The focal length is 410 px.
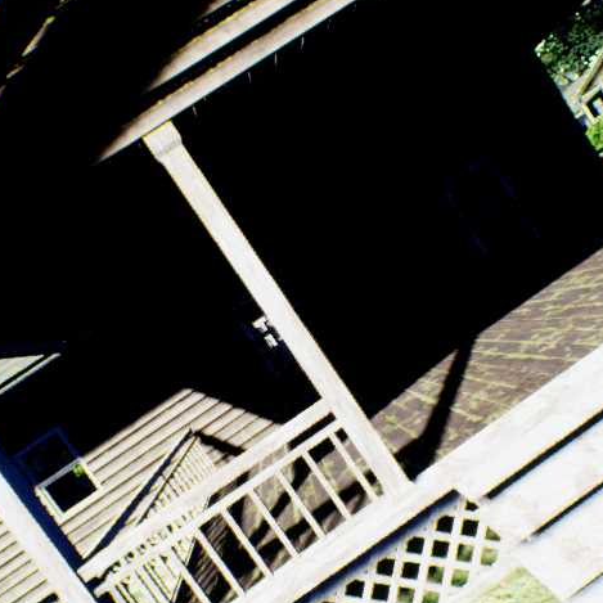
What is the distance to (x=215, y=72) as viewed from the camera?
330cm

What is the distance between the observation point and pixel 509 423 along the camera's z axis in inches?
128

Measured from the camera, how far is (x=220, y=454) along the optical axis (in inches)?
309

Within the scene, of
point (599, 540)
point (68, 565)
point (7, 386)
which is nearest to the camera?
point (599, 540)

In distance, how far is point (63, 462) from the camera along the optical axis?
16.9m

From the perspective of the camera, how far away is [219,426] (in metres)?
7.90

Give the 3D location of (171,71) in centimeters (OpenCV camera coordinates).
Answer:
(-98, -170, 327)

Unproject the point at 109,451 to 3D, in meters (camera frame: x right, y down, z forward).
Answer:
(-3.73, 2.97, 7.68)

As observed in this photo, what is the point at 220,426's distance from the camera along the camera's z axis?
7.91m

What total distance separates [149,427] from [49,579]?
5.04 m

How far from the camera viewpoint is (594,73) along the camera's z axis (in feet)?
126

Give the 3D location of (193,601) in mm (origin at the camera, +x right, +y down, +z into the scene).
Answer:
(-1065, 2965, 3754)

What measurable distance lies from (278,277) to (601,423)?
19.7ft

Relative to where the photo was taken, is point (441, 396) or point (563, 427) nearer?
point (563, 427)

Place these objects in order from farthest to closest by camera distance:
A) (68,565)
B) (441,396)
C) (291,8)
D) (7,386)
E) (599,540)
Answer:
(7,386), (441,396), (291,8), (68,565), (599,540)

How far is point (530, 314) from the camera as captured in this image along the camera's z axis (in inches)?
220

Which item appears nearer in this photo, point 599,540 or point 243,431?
point 599,540

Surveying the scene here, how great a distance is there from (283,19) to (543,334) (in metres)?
4.06

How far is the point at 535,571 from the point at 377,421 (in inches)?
114

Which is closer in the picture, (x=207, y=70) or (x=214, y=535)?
(x=207, y=70)

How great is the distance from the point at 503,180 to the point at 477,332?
413 cm

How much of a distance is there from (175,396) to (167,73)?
237 inches

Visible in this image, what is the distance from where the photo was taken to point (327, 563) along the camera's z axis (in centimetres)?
296
